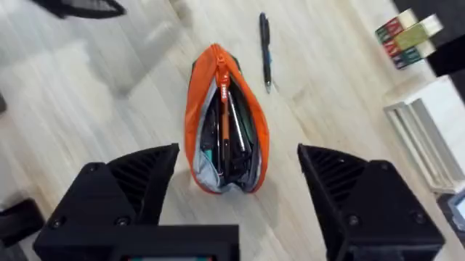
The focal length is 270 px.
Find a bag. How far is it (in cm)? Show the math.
Position in the image: (227, 135)
Endpoints: (227, 52), (227, 190)
Apparent span = 190 - 52 = 138 px
True span ≈ 20.4 cm
Distance = focal length · true span / apparent span = 270 · 20.4 / 138 = 39.9 cm
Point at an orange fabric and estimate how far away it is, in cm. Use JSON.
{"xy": [205, 67], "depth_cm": 37.6}
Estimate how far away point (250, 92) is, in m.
0.36
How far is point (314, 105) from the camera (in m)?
0.48
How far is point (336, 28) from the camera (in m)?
0.51
